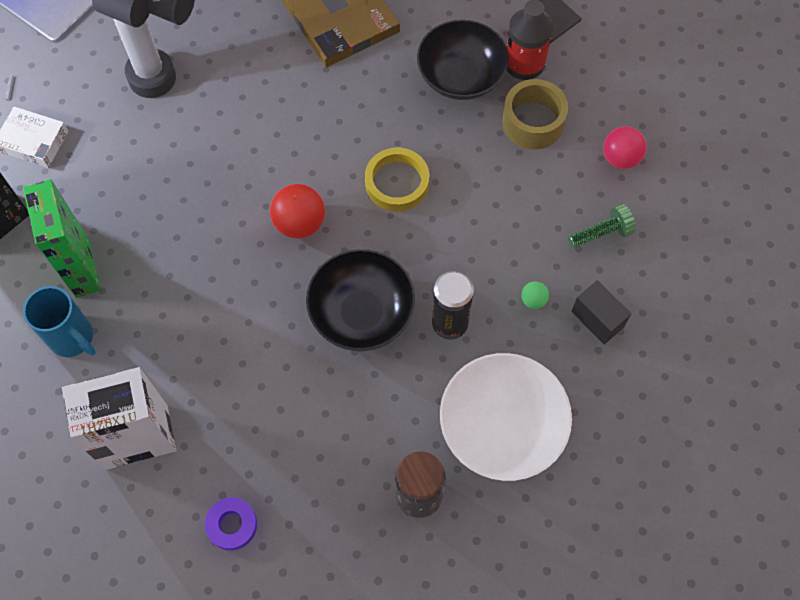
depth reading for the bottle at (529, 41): 1.62 m
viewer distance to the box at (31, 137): 1.64 m
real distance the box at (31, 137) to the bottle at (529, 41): 0.78 m
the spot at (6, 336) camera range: 1.54 m
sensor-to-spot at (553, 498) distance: 1.45 m
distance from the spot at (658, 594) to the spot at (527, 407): 0.30 m
